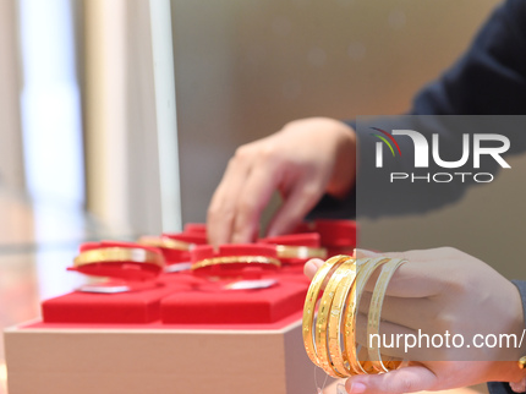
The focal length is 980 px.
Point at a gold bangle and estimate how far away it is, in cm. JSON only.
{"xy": [332, 318], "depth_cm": 54.2}
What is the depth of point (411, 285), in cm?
53.8
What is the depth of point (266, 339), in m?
0.662
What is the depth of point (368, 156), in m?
0.538
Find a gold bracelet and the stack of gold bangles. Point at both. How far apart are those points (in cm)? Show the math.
Gold bracelet: pixel (351, 310), depth ≈ 54.0 cm
Stack of gold bangles: pixel (343, 316), depth ≈ 54.1 cm
Difference across the image ≈ 0.6 cm
Depth difference = 54.1 - 54.0 = 0.1 cm
Straight-line distance = √(difference across the image² + depth difference²) = √(0.6² + 0.1²) = 0.6 cm
